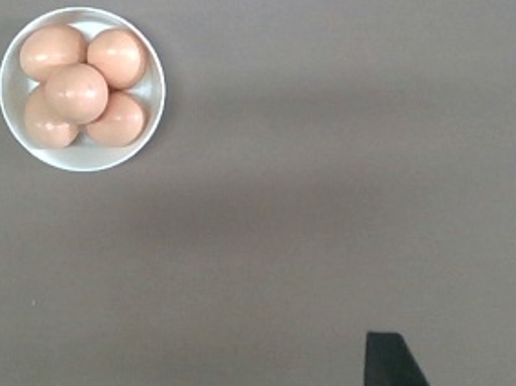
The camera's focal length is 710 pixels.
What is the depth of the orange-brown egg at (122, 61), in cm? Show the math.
Actual size ≈ 4.3 cm
Edges: (97, 35), (139, 78)
Apparent size = √((139 - 97)² + (78 - 35)²) = 60 px
Distance = focal length × actual size / apparent size = 710 × 4.3 / 60 = 50.9 cm
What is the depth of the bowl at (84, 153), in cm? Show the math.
Actual size ≈ 12.0 cm
Edges: (82, 8), (82, 172)
Apparent size = 172 - 8 = 164 px
Distance = focal length × actual size / apparent size = 710 × 12.0 / 164 = 52.0 cm
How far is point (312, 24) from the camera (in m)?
0.542
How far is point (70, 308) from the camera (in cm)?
57.6
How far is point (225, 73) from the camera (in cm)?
54.7
